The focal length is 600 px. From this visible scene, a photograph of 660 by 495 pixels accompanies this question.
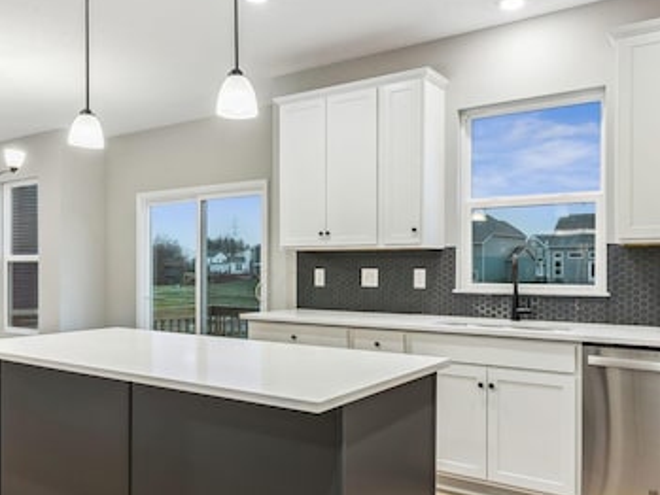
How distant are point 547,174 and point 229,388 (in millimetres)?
2664

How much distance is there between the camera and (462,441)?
10.4ft

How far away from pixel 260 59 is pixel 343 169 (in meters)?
1.08

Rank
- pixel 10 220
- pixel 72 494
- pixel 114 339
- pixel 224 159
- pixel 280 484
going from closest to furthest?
pixel 280 484
pixel 72 494
pixel 114 339
pixel 224 159
pixel 10 220

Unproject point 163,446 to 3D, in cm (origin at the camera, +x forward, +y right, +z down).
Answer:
(199, -56, 68)

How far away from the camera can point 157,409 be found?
6.58 ft

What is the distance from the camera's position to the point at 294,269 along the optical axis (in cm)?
468

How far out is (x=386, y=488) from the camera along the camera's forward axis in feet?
6.03

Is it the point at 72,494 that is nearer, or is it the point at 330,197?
the point at 72,494

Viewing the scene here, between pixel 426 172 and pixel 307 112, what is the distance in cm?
100

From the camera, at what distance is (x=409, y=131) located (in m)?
3.74

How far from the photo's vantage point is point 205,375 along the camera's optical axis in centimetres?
182

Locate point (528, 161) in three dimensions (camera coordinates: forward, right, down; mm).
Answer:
(3687, 1202, -512)

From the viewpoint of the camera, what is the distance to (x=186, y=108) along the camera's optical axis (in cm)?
562

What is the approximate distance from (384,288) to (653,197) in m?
1.78

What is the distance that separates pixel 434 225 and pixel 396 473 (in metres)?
2.11

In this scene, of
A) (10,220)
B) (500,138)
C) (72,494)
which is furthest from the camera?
(10,220)

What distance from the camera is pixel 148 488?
2027mm

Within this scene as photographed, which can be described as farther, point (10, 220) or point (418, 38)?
point (10, 220)

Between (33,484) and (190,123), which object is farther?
(190,123)

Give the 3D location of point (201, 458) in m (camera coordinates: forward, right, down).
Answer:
(1.90, -0.41, 0.68)

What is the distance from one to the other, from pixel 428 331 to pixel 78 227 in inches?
182

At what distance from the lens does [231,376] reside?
5.88 ft
